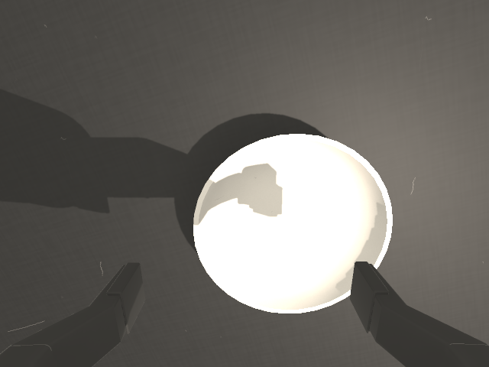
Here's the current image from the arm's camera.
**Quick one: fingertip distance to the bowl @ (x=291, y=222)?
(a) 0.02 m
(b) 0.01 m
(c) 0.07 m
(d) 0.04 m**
c

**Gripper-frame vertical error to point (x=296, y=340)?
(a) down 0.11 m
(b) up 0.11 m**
a

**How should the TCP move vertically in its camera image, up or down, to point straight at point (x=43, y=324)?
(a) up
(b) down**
b

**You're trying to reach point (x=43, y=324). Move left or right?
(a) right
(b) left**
b

